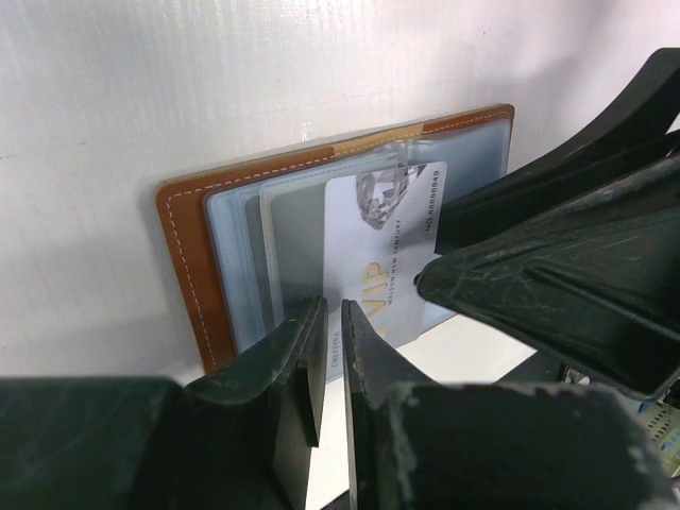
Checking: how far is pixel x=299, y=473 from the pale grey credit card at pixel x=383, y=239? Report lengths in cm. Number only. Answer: 8.9
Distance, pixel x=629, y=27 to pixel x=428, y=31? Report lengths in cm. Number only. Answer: 14.9
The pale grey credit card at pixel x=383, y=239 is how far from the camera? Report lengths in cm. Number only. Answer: 15.9
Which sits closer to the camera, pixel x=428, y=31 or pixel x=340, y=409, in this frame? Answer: pixel x=428, y=31
